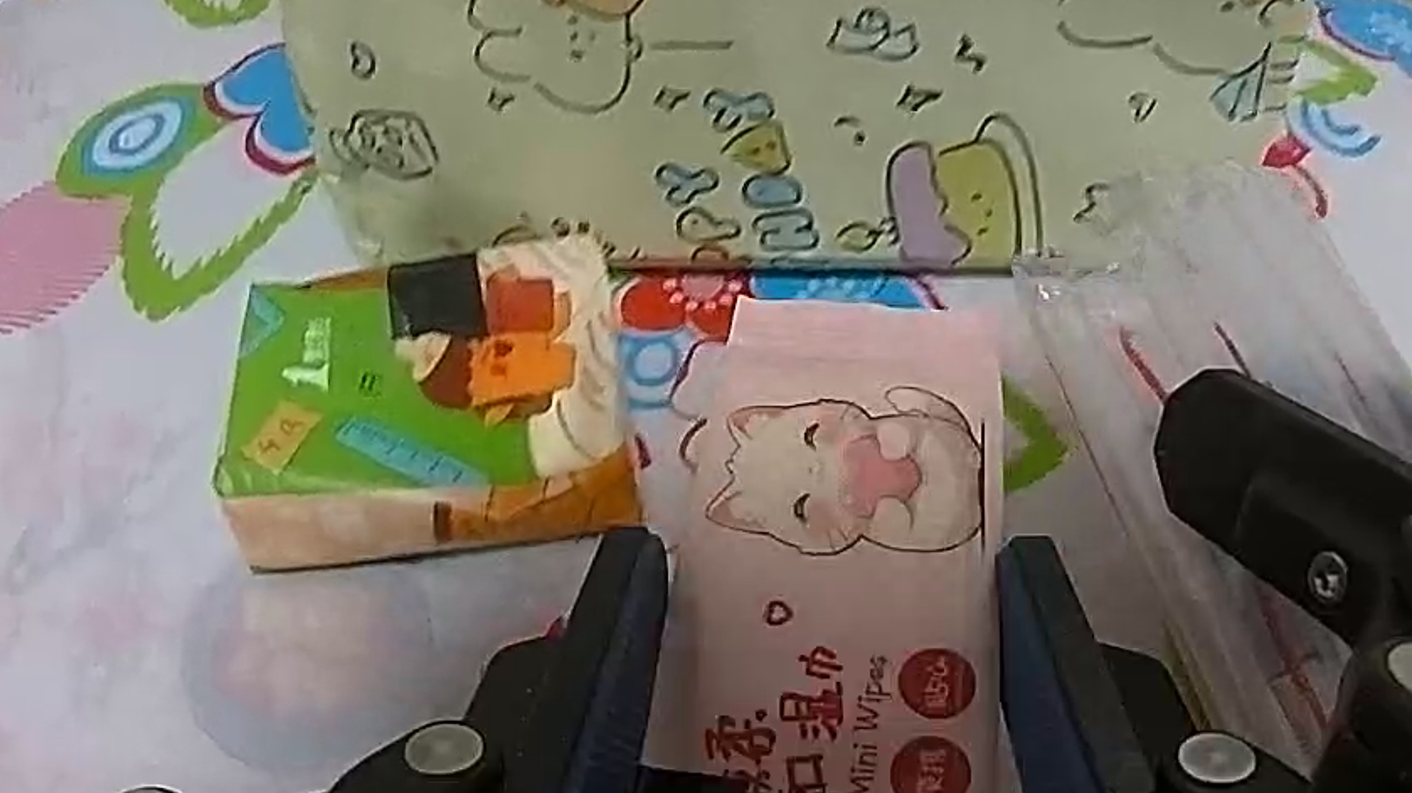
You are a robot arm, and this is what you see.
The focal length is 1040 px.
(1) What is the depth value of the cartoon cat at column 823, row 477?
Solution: ~12.6 cm
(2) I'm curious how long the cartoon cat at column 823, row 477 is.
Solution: ~3.4 cm
